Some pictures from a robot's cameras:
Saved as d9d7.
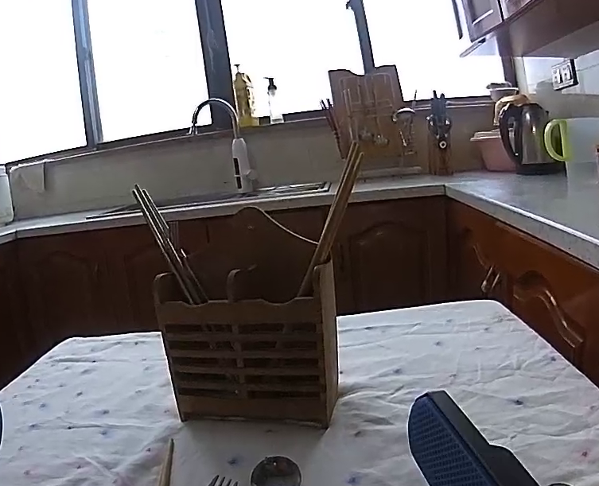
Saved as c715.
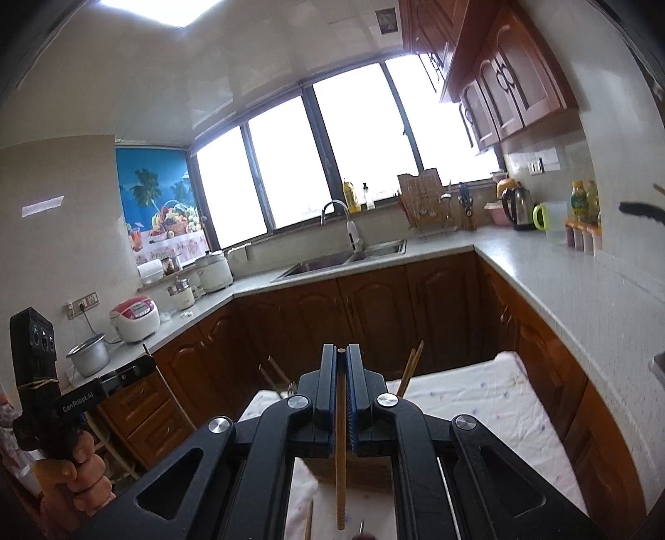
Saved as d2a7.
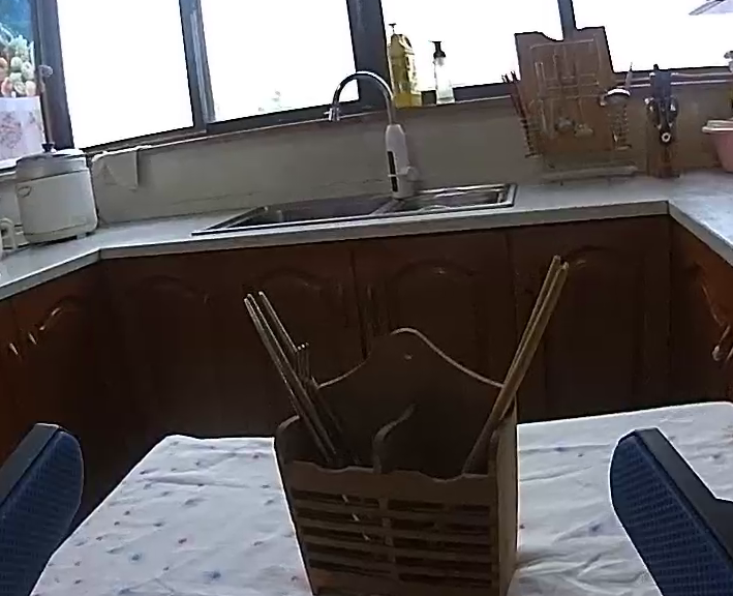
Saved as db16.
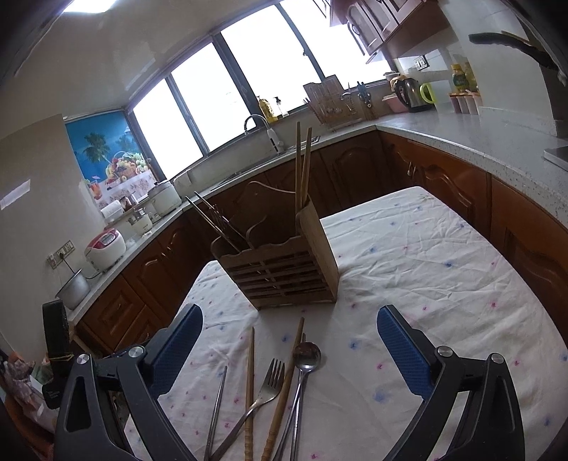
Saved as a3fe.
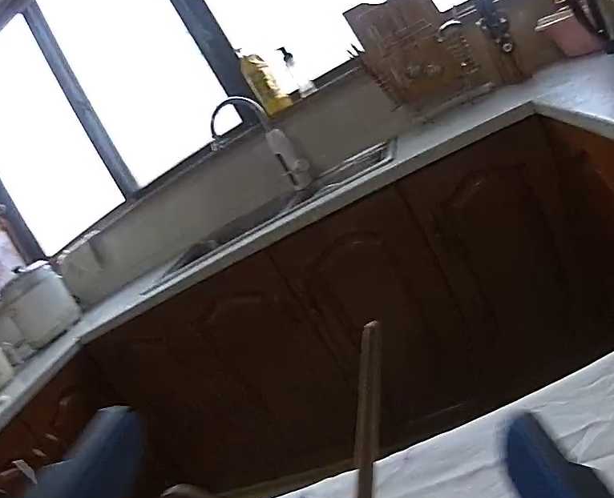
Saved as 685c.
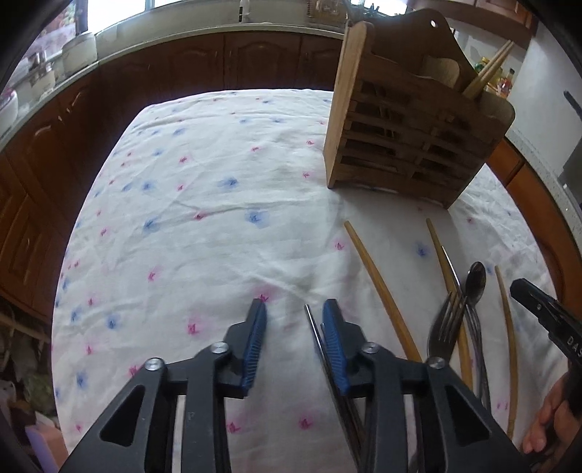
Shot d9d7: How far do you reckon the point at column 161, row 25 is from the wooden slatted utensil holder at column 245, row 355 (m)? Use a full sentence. Going straight from the point at column 161, row 25 to the wooden slatted utensil holder at column 245, row 355 covers 2.08 metres.
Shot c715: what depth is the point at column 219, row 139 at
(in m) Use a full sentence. The z-distance from the camera to the point at column 219, row 139 is 1.97 metres.
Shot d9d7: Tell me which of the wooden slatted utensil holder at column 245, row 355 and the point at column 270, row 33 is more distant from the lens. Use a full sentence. Of the wooden slatted utensil holder at column 245, row 355 and the point at column 270, row 33, the one farther from the camera is the point at column 270, row 33.
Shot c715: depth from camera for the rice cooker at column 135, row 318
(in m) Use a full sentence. The distance between the lens and the rice cooker at column 135, row 318 is 0.99 metres.
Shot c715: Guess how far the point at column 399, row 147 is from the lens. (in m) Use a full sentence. Seen from the camera, the point at column 399, row 147 lies at a depth of 1.66 metres.
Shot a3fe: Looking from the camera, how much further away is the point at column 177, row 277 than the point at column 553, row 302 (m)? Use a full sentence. The additional distance from the camera to the point at column 177, row 277, beyond the point at column 553, row 302, is 0.19 metres.
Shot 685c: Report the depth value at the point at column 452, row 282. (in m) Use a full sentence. Seen from the camera, the point at column 452, row 282 lies at a depth of 0.14 metres.
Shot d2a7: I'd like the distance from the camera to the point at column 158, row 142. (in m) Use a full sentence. The depth of the point at column 158, row 142 is 2.15 metres.
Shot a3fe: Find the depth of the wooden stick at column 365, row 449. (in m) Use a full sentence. The camera sees the wooden stick at column 365, row 449 at a depth of 0.14 metres.
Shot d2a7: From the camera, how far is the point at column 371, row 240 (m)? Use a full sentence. The image puts the point at column 371, row 240 at a depth of 1.42 metres.
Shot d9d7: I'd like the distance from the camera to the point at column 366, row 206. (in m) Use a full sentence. From the look of it, the point at column 366, row 206 is 1.40 metres from the camera.
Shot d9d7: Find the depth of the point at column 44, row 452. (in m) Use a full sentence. The point at column 44, row 452 is at a depth of 0.36 metres.
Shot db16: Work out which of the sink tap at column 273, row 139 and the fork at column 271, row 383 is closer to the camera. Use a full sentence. Weighing the sink tap at column 273, row 139 against the fork at column 271, row 383 for camera distance, the nearer is the fork.
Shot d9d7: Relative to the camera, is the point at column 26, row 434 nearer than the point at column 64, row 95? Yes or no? yes
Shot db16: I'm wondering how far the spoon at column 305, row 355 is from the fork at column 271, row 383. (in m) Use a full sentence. A string stretched from the fork at column 271, row 383 to the spoon at column 305, row 355 would measure 0.06 metres.
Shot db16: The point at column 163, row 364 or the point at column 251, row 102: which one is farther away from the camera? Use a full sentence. From the camera's viewpoint, the farther of the point at column 163, row 364 and the point at column 251, row 102 is the point at column 251, row 102.
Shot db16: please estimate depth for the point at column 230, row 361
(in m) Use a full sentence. The point at column 230, row 361 is at a depth of 0.28 metres.
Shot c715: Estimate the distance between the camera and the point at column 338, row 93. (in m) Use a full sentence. The point at column 338, row 93 lies at roughly 1.62 metres from the camera.
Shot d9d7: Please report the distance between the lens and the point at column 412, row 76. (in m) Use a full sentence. The point at column 412, row 76 has a depth from the camera of 2.02 metres.
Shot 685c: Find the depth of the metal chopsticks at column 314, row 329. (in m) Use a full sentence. The depth at the metal chopsticks at column 314, row 329 is 0.12 metres.
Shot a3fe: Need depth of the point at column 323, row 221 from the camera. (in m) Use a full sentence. The point at column 323, row 221 is at a depth of 1.15 metres.
